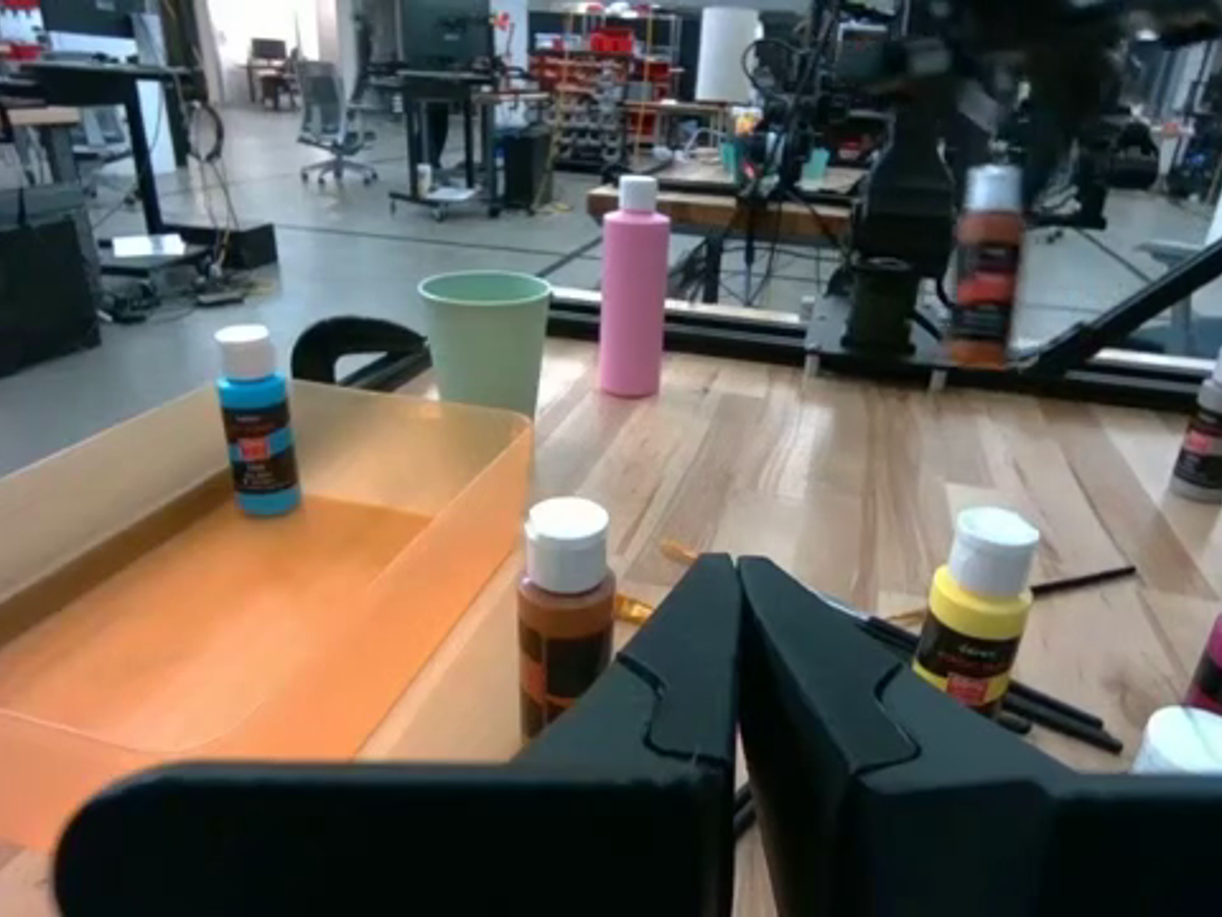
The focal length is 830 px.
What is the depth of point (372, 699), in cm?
30.3
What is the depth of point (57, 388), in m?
2.731
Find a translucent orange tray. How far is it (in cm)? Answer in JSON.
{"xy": [105, 627], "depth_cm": 34.0}
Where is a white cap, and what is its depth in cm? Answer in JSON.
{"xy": [563, 531], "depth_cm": 26.2}
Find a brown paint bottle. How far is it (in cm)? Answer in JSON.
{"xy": [568, 584], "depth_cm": 26.5}
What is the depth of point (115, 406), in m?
2.613
